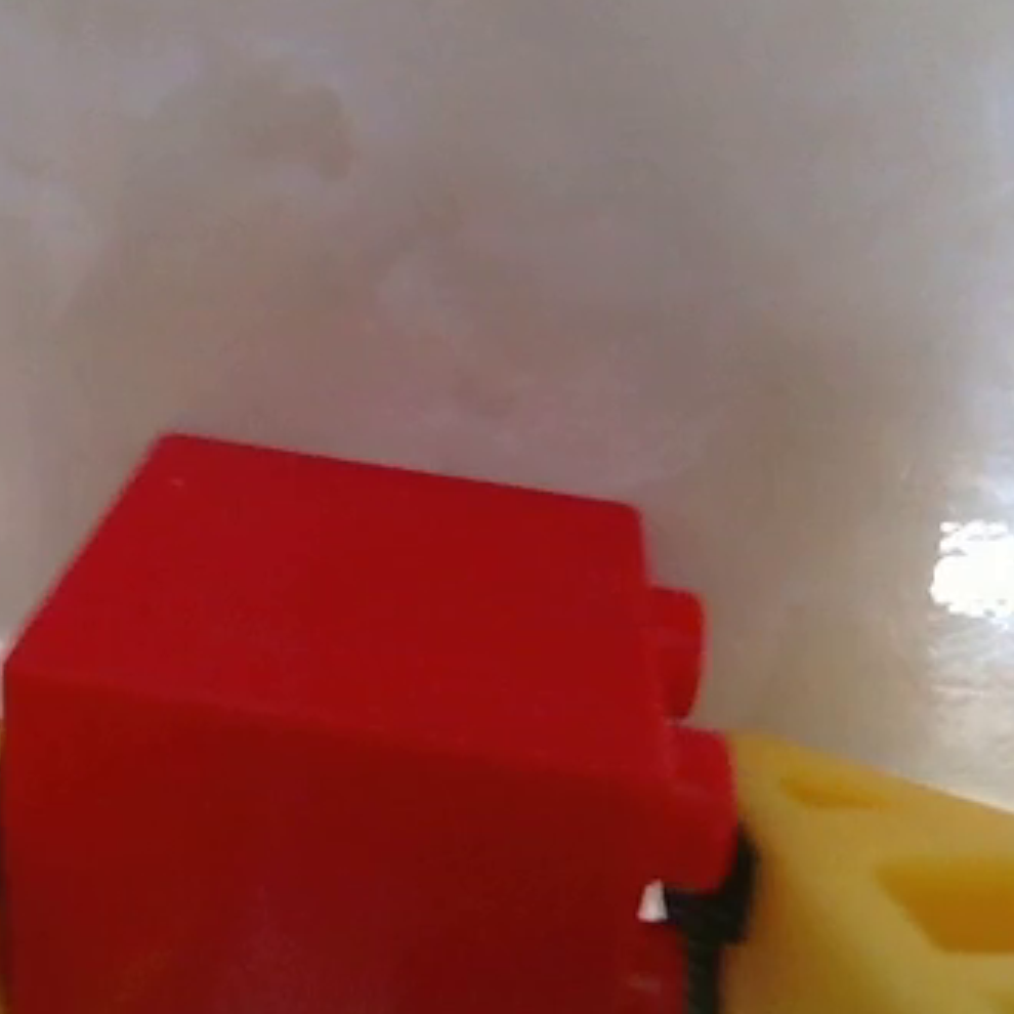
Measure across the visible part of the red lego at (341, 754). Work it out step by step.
True size ≈ 4.5 cm
Endpoints: (4, 754), (726, 754)
Size in the image = 726 - 4 = 722 px
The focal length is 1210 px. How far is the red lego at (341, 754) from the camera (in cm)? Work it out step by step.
Distance = focal length * true size / size in the image = 1210 * 4.5 / 722 = 7.5 cm
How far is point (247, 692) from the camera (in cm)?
7.0
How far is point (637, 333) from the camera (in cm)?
8.8
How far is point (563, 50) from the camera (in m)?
0.08
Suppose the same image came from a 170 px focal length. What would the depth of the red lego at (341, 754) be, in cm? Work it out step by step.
Distance = focal length * true size / size in the image = 170 * 4.5 / 722 = 1.1 cm
